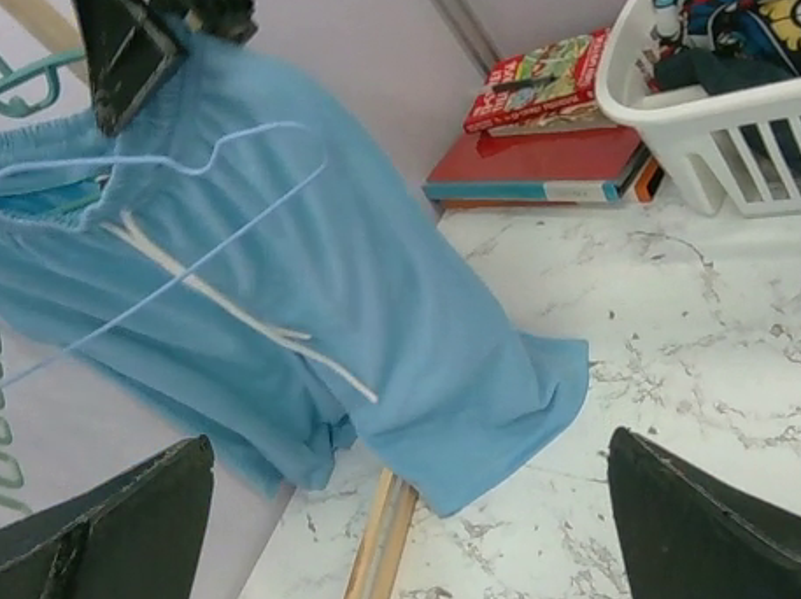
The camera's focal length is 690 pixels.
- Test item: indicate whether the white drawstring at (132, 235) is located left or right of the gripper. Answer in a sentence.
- With respect to the fingers, the white drawstring at (132, 235) is located on the left.
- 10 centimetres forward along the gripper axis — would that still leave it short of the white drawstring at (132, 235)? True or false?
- True.
